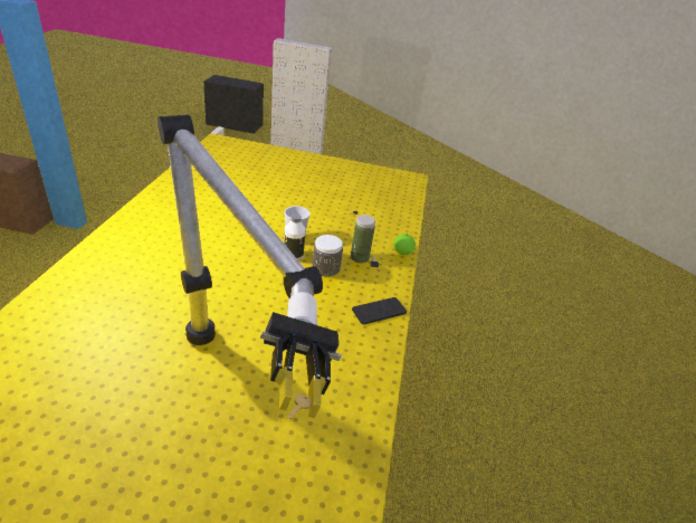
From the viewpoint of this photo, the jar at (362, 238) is 1.46 m away.
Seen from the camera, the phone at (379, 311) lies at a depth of 1.34 m.
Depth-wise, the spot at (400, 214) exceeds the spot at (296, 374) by 0.66 m.
